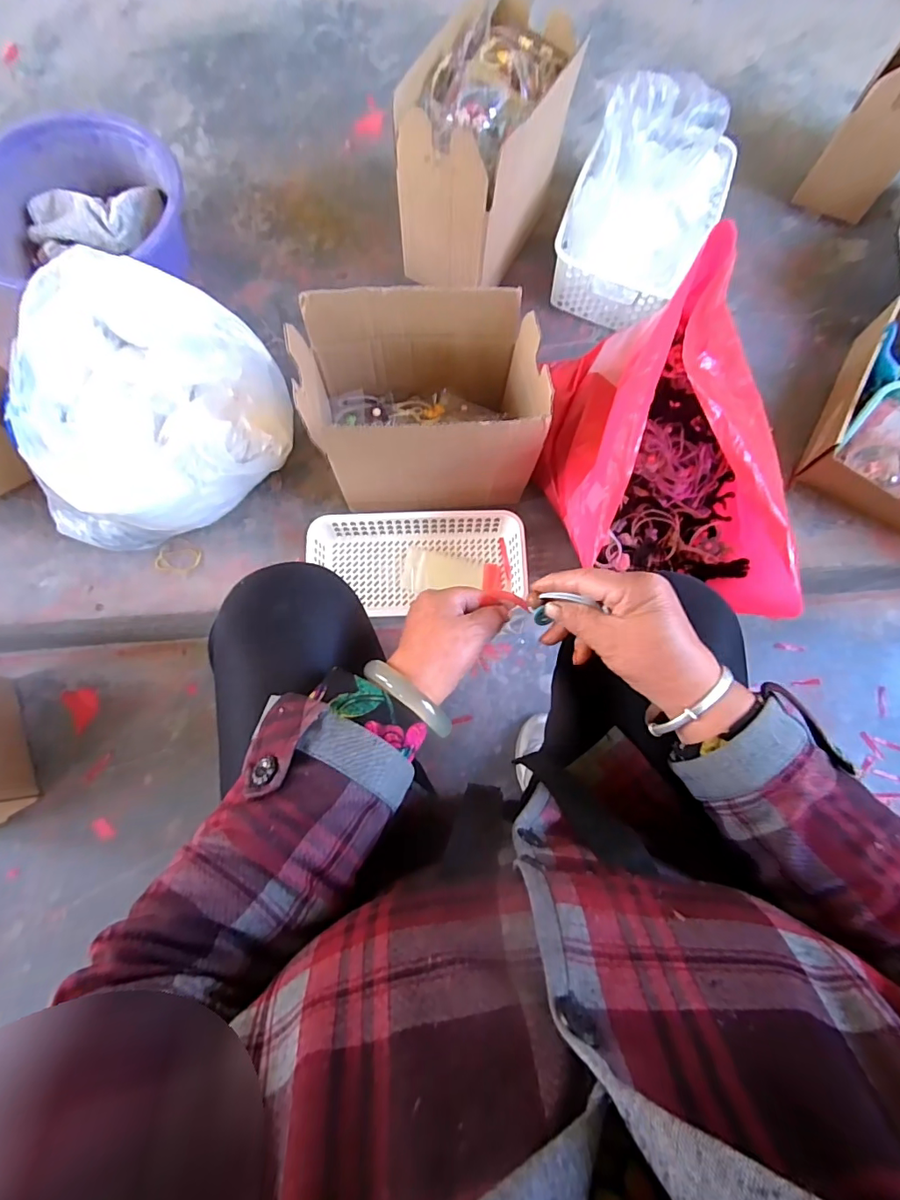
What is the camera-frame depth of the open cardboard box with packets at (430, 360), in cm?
58.0
